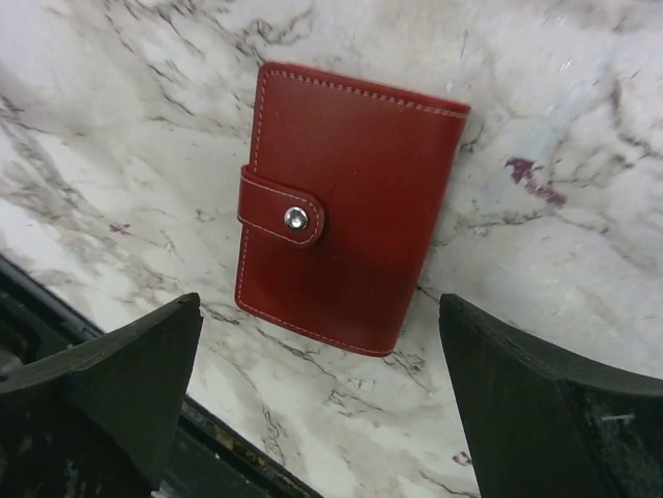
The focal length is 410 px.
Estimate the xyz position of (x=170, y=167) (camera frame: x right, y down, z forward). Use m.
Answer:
(-0.080, -0.041, 0.197)

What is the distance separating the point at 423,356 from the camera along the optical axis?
0.606ft

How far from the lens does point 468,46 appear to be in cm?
13.9

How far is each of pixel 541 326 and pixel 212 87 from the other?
17.0cm

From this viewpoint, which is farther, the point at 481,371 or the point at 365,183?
the point at 365,183

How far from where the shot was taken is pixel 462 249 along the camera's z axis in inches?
6.42

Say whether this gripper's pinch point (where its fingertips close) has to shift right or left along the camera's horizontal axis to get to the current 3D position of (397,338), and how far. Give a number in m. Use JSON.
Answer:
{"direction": "right", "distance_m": 0.033}

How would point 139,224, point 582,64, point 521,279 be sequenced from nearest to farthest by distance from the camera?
1. point 582,64
2. point 521,279
3. point 139,224

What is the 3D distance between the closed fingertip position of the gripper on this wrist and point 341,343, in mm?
34

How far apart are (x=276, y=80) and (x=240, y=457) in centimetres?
22.6

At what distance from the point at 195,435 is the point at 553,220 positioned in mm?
245

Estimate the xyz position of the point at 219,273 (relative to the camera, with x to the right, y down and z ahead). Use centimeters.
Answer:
(-5.9, 1.1, 20.8)

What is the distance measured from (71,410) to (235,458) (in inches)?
8.20

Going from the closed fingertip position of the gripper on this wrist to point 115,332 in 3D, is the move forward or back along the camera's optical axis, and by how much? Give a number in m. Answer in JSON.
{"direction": "back", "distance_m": 0.042}

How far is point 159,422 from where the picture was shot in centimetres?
11.4

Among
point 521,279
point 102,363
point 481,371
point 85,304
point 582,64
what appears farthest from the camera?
point 85,304

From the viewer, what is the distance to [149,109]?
19.0 centimetres

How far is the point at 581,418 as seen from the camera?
64 millimetres

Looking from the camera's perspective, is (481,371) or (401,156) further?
(401,156)

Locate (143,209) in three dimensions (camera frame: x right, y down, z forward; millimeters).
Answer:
(-100, -22, 211)

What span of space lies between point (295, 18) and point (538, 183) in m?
0.11

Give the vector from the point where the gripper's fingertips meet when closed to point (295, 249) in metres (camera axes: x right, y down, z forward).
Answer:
(-0.010, -0.020, 0.015)

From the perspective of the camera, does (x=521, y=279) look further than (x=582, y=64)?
Yes

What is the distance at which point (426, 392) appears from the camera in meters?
0.19

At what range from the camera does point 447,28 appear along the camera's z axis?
0.14 metres

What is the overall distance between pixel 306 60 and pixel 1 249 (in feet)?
0.79

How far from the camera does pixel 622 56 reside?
126 millimetres
